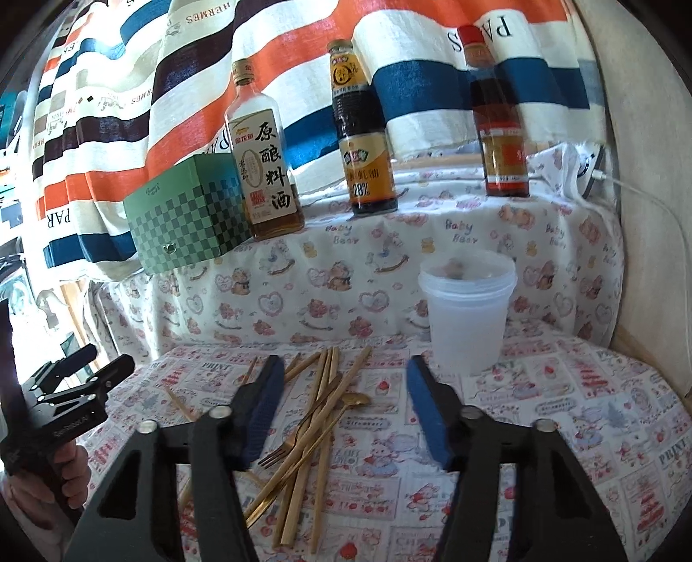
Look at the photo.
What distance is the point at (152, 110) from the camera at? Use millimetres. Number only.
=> 263
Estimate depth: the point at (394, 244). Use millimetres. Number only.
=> 285
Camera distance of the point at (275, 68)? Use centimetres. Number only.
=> 25.8
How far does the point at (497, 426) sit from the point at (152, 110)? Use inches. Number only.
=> 20.9
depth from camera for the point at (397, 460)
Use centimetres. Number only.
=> 17.0
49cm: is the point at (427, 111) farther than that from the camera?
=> nope
